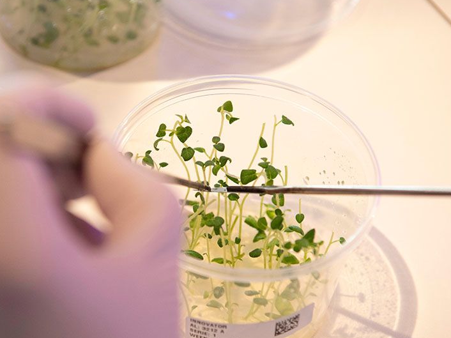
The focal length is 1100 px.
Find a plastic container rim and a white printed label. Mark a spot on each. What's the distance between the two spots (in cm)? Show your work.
Plastic container rim: pixel (253, 271), depth ~ 44.0 cm
White printed label: pixel (246, 330), depth ~ 46.1 cm
Gap across the image ~ 2.7 cm
Depth gap = 46.1 - 44.0 = 2.1 cm
Total distance = sqrt(gap across the image**2 + depth gap**2) = sqrt(2.7**2 + 2.1**2) = 3.4 cm
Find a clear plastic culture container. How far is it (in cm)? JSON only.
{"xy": [255, 232], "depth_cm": 52.8}
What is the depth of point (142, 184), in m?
0.372
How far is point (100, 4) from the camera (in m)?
0.551
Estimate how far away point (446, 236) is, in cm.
53.9
